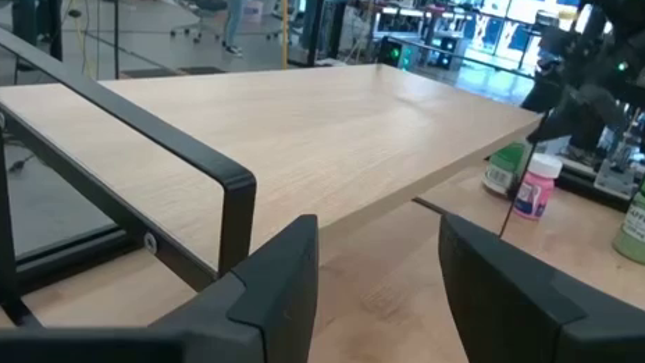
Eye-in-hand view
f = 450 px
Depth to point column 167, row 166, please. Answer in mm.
That's 203 mm.
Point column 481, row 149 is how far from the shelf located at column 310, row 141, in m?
It comes to 0.128 m.
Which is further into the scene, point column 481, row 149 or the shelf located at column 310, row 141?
Point column 481, row 149 is further.
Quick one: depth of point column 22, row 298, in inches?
I'd estimate 12.3 in.
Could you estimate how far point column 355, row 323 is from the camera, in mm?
344 mm from the camera.
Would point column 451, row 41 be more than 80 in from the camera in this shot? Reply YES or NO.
YES.
